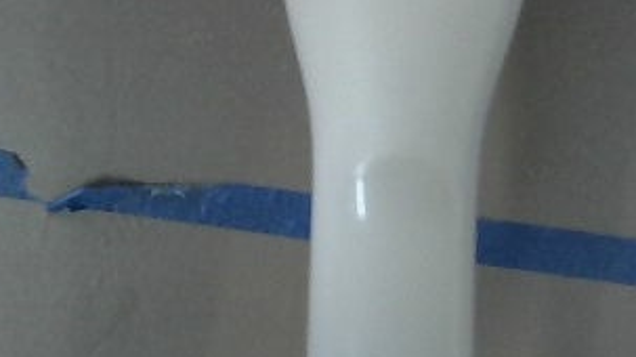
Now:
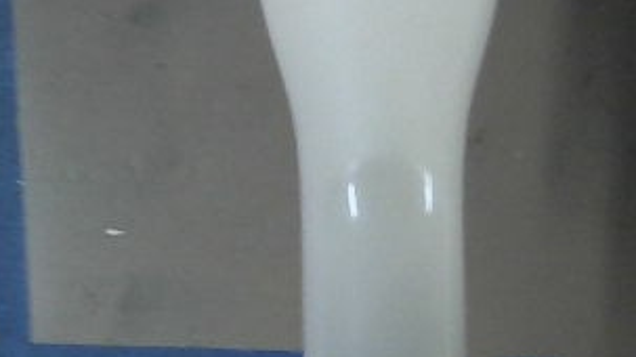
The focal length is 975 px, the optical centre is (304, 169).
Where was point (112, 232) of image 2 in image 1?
out of view
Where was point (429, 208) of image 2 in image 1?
moved
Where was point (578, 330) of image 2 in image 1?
[36, 112]
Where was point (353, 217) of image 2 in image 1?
moved
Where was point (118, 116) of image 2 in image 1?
out of view
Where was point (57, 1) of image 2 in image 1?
out of view
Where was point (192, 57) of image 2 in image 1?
out of view
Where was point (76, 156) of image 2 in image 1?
out of view
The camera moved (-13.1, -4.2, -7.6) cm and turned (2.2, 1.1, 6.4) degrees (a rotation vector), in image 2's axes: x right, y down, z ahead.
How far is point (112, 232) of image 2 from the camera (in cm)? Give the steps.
In image 1: out of view, so can't triangulate
Estimated depth: about 25.9 cm
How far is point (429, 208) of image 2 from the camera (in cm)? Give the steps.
In image 1: it moved, so can't triangulate
Estimated depth: about 12.4 cm
